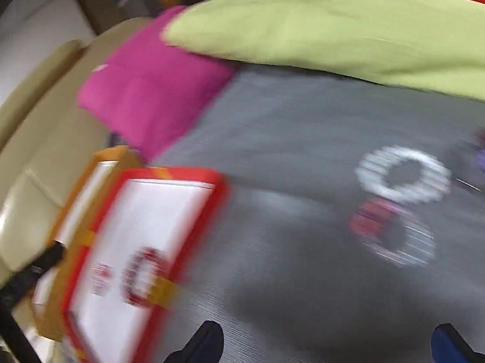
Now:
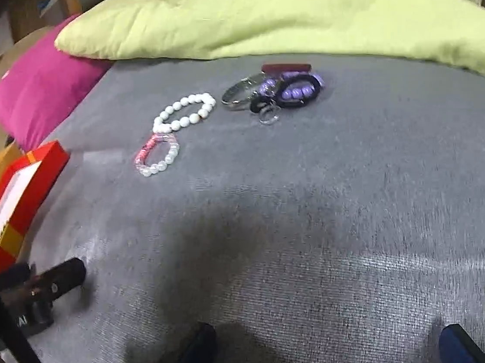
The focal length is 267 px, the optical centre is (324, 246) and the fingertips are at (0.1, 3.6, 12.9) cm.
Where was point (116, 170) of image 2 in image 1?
[330, 236]
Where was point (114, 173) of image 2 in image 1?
[329, 240]
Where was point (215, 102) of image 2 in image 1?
[445, 171]
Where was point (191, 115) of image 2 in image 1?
[423, 185]
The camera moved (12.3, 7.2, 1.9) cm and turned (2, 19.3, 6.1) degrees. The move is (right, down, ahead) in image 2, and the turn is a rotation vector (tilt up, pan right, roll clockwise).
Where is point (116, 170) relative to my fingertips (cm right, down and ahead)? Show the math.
Same point in image 1: (330, 236)
Lens distortion: too large to triangulate
Depth by eye ≈ 17.8 cm
Right of the camera ≈ -18.7 cm
Down from the camera ≈ -6.8 cm
Offset = (right, down, depth) - fingertips = (-18.7, -6.8, 17.8) - (0.1, 3.6, 12.9) = (-18.8, -10.4, 4.9) cm
Between the fingers? no
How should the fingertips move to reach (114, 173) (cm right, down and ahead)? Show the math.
Same point in image 1: (329, 240)
Lens distortion: too large to triangulate
Depth by eye ≈ 17.6 cm
Right of the camera ≈ -18.7 cm
Down from the camera ≈ -6.5 cm
Offset = (right, down, depth) - fingertips = (-18.7, -6.5, 17.6) - (0.1, 3.6, 12.9) = (-18.8, -10.1, 4.7) cm
Between the fingers? no
